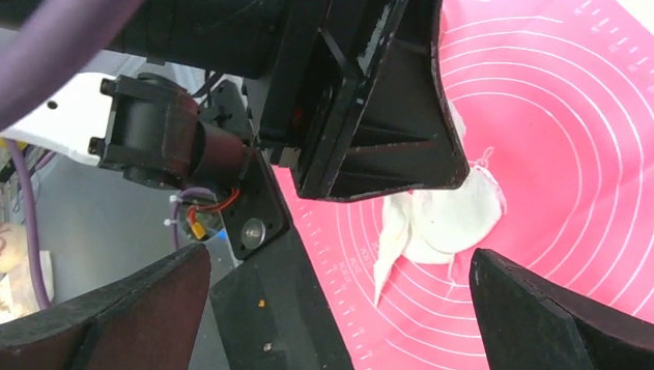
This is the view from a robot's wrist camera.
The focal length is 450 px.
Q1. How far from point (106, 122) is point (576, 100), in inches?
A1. Measured in 3D, the distance from point (576, 100) to point (106, 122) is 13.4 inches.

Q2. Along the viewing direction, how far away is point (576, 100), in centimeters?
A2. The distance between the lens and point (576, 100) is 29.7 centimeters.

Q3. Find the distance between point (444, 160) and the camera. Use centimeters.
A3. The z-distance from the camera to point (444, 160) is 19.3 centimeters.

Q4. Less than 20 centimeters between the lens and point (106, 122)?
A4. No.

